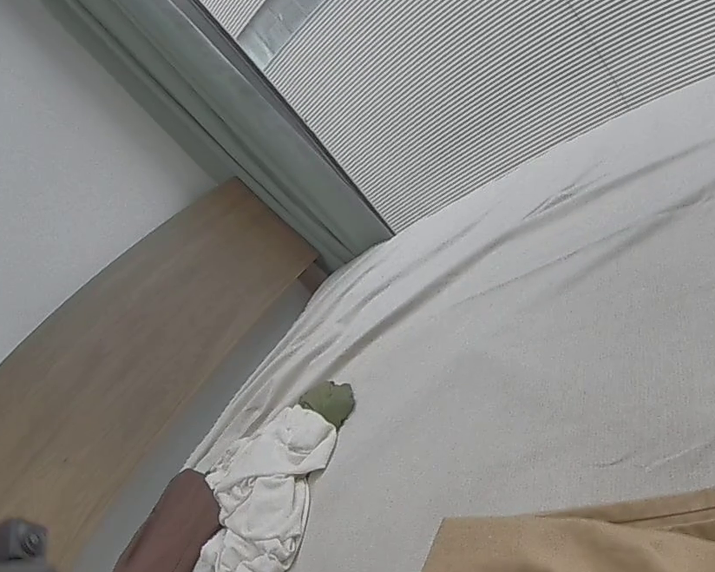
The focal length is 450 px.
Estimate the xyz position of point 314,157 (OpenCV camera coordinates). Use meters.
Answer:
(-0.135, -0.391, 1.427)

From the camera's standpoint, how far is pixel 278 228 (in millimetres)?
1561

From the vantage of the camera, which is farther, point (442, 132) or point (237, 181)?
point (237, 181)

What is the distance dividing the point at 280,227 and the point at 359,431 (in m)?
1.15

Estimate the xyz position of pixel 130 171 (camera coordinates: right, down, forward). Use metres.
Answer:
(-0.697, -0.374, 1.396)

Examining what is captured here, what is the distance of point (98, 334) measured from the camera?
3.520 feet

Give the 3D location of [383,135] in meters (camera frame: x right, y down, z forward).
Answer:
(0.066, -0.453, 1.395)

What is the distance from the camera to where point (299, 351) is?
1.02m

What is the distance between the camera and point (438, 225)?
110.5cm

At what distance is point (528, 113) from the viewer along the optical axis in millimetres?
1161

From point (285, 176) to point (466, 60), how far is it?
2.029ft

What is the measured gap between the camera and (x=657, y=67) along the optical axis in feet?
3.10

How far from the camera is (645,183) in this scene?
50.5 cm

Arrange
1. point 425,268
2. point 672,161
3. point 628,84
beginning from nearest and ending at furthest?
point 672,161 → point 425,268 → point 628,84

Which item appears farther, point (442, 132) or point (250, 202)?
point (250, 202)

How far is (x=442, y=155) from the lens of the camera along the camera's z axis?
1333 millimetres

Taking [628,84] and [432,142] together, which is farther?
[432,142]

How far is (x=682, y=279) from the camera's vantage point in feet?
1.02

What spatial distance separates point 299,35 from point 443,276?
3.403ft

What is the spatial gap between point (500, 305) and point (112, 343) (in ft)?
3.16

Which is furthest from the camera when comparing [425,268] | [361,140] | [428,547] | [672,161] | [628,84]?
[361,140]

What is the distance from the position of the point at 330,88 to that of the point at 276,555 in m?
1.32

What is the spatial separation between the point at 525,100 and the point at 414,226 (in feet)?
1.49
